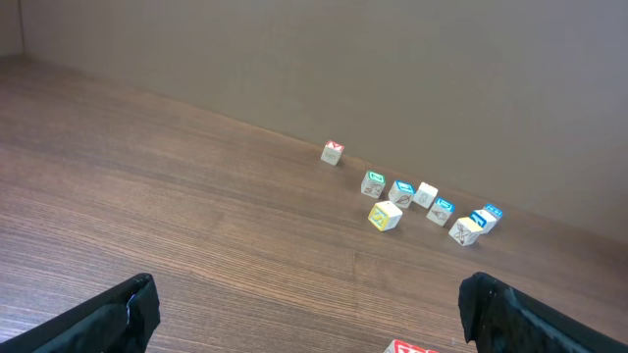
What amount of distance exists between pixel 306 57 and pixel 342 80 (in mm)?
75

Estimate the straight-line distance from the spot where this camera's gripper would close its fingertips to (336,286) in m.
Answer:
0.249

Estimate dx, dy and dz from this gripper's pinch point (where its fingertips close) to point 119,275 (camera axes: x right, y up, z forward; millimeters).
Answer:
(-163, -48, 169)

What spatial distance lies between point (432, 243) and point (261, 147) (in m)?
0.310

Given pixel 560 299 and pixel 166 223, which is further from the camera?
pixel 560 299

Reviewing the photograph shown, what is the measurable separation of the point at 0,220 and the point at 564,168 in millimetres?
849

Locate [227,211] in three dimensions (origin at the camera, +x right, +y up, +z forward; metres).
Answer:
(-0.105, -0.040, 0.377)

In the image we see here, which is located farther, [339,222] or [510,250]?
[510,250]

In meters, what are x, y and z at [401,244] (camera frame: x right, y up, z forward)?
(0.116, -0.091, 0.431)

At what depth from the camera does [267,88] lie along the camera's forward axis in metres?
0.577

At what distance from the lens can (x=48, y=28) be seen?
54.5cm

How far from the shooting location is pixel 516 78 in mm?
548

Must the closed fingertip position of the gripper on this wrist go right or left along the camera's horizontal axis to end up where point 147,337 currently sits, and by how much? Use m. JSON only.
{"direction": "left", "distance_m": 0.047}

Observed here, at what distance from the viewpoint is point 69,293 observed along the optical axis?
9.38 inches

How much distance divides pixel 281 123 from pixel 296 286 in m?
0.366

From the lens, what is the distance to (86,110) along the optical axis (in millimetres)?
466

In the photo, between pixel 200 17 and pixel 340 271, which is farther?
pixel 200 17

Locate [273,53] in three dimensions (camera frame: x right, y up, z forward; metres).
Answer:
(-0.073, 0.213, 0.546)

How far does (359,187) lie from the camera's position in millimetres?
529

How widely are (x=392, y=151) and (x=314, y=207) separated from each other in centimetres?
26.0

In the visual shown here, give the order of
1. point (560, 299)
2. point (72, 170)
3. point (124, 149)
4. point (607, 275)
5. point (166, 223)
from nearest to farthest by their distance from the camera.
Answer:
point (166, 223)
point (72, 170)
point (124, 149)
point (560, 299)
point (607, 275)

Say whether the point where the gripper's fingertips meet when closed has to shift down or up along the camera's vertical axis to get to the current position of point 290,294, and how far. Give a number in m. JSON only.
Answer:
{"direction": "down", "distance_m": 0.078}

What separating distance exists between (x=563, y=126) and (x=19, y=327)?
0.783 meters

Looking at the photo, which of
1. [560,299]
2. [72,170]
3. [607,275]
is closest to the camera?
[72,170]

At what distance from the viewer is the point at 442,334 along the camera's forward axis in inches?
12.60

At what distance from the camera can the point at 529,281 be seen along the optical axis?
45.4 cm

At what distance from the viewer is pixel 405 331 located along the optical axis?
309 millimetres
